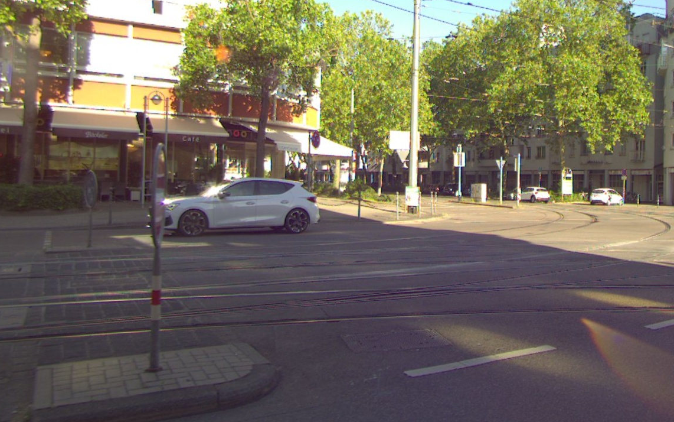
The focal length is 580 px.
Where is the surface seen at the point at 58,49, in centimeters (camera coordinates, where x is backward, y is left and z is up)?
(-3062, 1407, 794)

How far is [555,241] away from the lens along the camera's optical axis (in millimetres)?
13424

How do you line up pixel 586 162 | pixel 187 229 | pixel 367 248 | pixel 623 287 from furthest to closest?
pixel 586 162, pixel 187 229, pixel 367 248, pixel 623 287

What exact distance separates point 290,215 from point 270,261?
6.04 metres

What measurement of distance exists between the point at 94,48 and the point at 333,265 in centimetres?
2151

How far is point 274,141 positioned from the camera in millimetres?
33258

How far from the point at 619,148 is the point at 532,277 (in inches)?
2434

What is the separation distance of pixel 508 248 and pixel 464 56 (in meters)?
66.3

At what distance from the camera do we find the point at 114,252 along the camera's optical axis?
410 inches

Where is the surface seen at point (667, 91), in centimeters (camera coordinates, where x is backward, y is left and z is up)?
(-5056, -3068, 1056)

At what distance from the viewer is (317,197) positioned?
15976 millimetres

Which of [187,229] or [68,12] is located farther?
[68,12]

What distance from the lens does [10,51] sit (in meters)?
25.1

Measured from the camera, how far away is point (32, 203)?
810 inches

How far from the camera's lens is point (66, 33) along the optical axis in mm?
25717

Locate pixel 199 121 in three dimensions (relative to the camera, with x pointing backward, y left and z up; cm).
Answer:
(-2694, 619, 393)

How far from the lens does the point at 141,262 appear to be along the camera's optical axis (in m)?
9.27

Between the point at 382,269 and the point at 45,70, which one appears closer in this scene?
the point at 382,269

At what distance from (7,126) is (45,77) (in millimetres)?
3258

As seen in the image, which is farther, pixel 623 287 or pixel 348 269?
pixel 348 269

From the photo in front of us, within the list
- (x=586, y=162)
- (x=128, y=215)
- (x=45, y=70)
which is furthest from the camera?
(x=586, y=162)

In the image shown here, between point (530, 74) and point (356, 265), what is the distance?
48.9 metres

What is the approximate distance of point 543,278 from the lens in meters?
8.26
